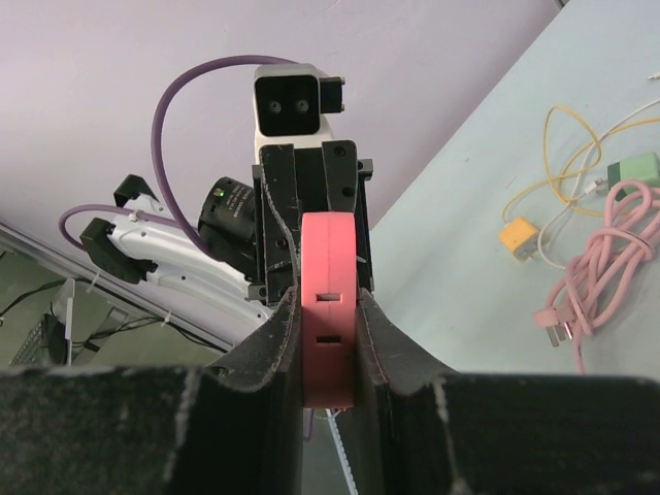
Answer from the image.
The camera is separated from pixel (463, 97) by 83.0 centimetres.
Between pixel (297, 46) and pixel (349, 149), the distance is 56.9 centimetres.
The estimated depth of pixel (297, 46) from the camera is 72.4 centimetres.
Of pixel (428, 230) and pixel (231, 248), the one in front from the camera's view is pixel (231, 248).
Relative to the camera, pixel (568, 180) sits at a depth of 52.0 centimetres.
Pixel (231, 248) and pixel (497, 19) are 76.0 centimetres apart.
